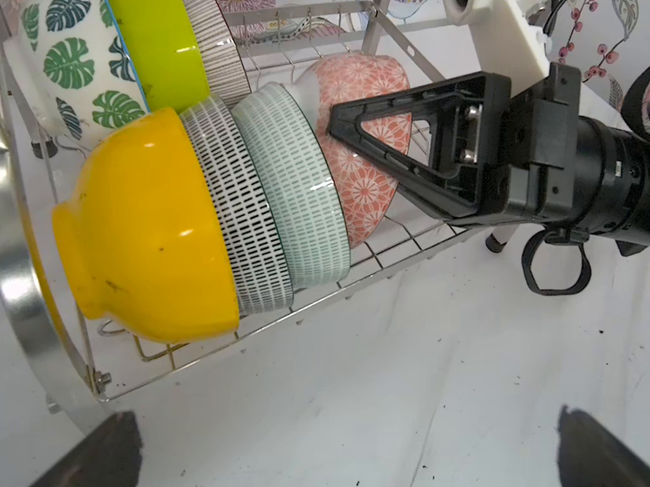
Robot hand: nearer to the dish rack at [5, 218] or to the coral-patterned bowl at [356, 81]? Reply in plain English.
The dish rack — that one's closer.
